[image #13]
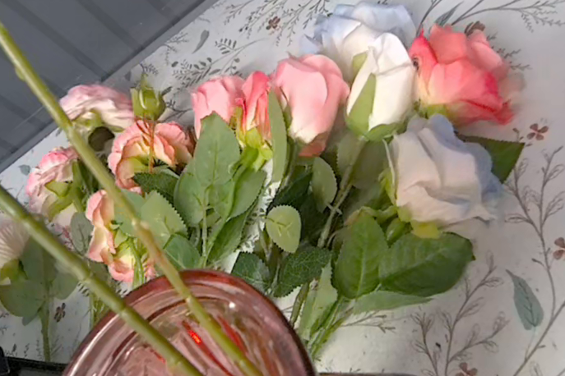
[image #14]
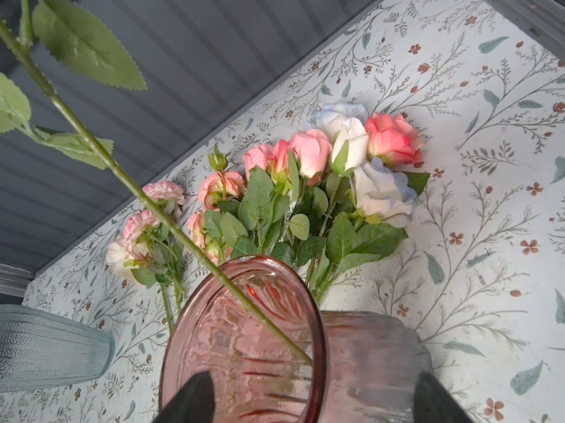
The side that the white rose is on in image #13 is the right.
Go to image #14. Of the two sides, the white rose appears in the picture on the right.
